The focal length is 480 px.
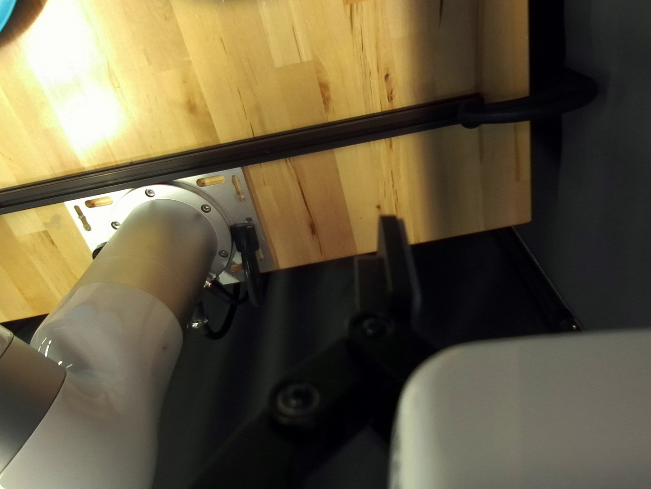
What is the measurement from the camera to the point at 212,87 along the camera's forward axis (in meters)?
0.441

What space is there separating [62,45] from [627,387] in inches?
19.23

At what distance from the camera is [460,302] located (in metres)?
0.659

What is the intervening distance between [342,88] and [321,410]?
0.390 m

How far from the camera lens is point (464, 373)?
0.073m

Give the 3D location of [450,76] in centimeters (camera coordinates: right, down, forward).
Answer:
(11.4, -15.3, 43.3)

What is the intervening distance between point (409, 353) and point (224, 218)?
0.431 metres

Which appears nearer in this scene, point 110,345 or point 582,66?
point 110,345

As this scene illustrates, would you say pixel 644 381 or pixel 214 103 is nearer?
pixel 644 381

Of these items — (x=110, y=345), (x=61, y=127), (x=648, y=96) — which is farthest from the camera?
(x=61, y=127)

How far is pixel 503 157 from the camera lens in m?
0.473

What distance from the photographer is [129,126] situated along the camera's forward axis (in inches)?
18.17

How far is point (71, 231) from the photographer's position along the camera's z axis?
51.8cm

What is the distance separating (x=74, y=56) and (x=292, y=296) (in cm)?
36.2

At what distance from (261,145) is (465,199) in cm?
21.6

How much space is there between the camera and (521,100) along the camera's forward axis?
0.408 metres

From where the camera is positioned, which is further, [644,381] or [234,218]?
[234,218]

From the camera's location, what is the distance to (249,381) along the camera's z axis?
0.590 meters

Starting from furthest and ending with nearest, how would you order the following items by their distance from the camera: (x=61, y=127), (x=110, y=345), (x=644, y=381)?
(x=61, y=127) > (x=110, y=345) > (x=644, y=381)

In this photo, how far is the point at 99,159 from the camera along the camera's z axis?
0.479m

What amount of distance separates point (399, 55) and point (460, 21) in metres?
0.058

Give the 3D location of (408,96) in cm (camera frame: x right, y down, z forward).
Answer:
(7.8, -13.7, 44.3)

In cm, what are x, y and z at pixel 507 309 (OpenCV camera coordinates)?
(24.9, 8.9, 65.0)
